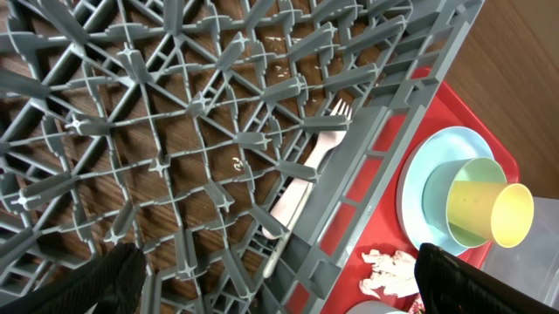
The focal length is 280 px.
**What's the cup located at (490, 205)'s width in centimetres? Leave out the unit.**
6.5

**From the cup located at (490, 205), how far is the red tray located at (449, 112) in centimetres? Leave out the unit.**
14.4

